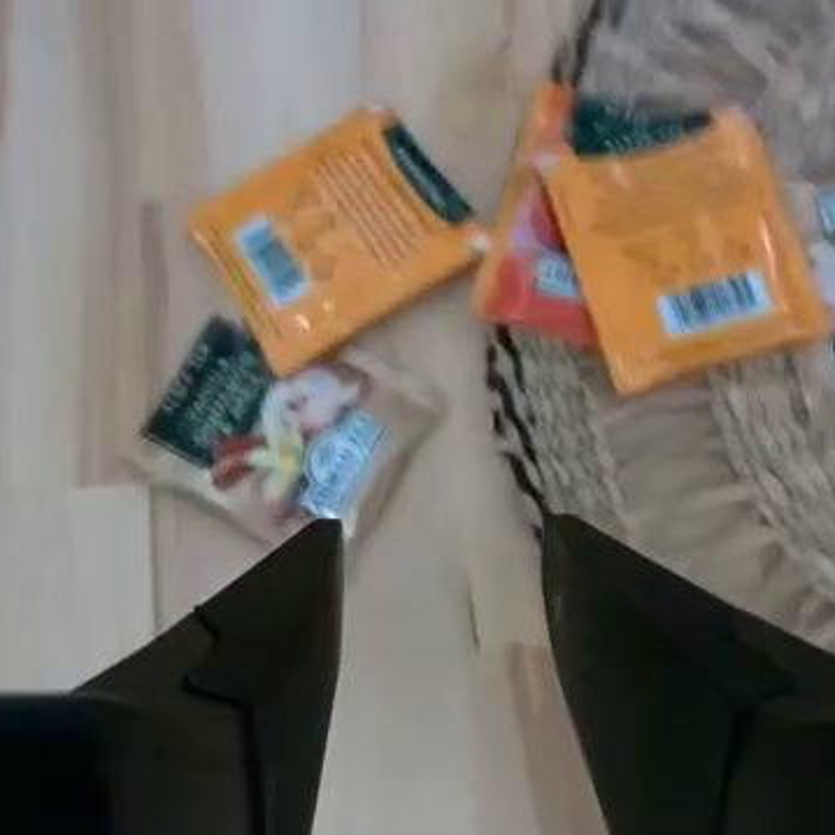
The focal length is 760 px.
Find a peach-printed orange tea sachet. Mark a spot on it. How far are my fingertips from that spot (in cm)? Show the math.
Where the fingertips would meet: at (448, 555), depth ≈ 11.0 cm
Peach-printed orange tea sachet: at (340, 231), depth ≈ 22.8 cm
Ahead = object depth - fingertip depth = 22.8 - 11.0 = 11.8 cm
Right of the fingertips ≈ -2.2 cm
Down from the fingertips ≈ -7.7 cm
Straight-line distance = sqrt(ahead^2 + right^2 + down^2) = sqrt(11.8^2 + (-2.2)^2 + (-7.7)^2) = 14.3 cm
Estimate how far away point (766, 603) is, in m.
0.20
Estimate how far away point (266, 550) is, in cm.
21.8
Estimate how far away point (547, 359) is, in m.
0.22
